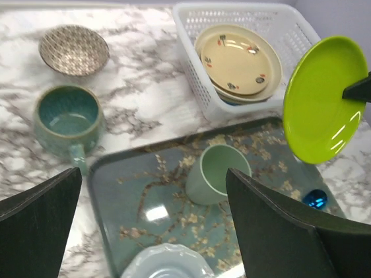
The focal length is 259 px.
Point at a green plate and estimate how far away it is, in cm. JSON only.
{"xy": [321, 99], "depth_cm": 33.0}
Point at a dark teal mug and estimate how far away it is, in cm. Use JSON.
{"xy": [69, 119], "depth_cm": 43.8}
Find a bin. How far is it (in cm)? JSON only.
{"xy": [241, 7], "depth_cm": 57.3}
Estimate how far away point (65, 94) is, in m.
0.40
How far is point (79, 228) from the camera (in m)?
0.38
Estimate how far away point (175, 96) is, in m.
0.54
